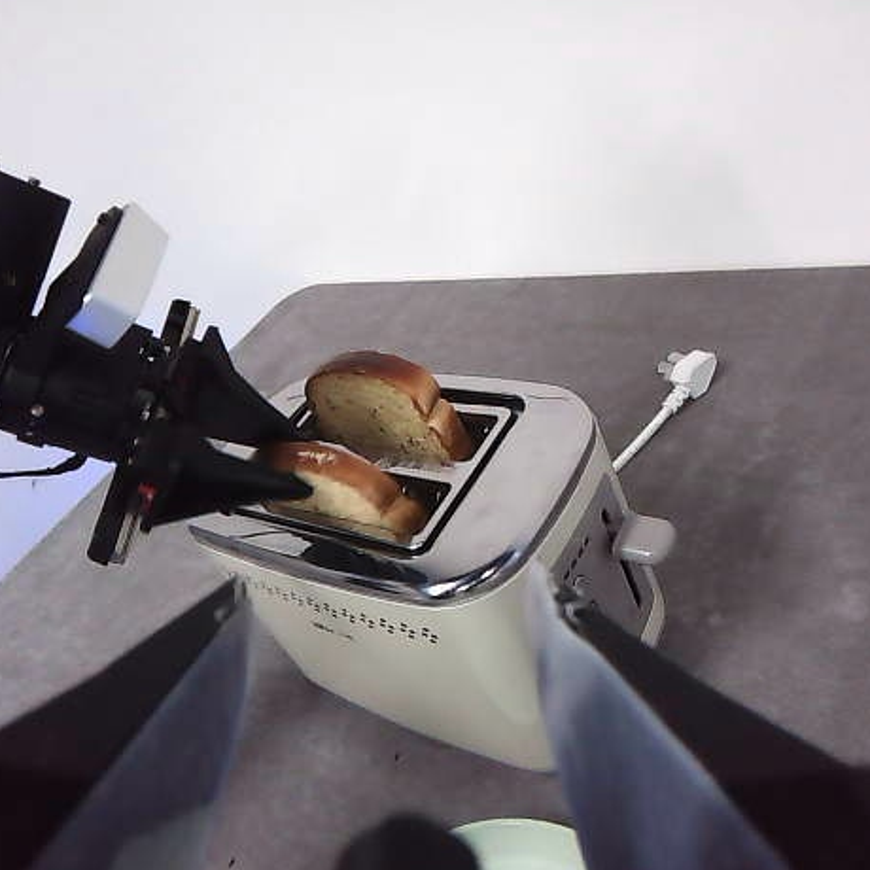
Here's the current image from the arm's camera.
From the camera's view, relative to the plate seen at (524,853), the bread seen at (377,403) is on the left.
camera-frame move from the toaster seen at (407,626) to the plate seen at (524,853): 6.2 centimetres right, 12.3 centimetres down and 2.0 centimetres forward
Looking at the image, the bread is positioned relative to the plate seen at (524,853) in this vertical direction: up.
